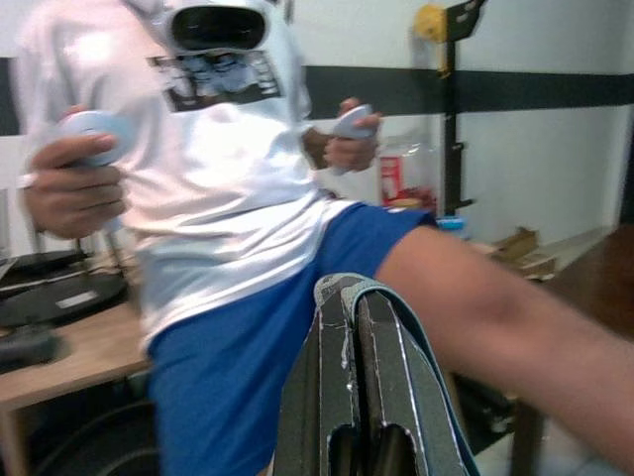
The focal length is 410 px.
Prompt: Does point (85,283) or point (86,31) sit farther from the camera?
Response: Point (85,283).

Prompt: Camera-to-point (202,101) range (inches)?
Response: 21 inches.

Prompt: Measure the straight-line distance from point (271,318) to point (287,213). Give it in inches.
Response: 6 inches.

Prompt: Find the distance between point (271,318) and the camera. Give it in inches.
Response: 19 inches.

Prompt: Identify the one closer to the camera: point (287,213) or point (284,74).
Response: Point (287,213).

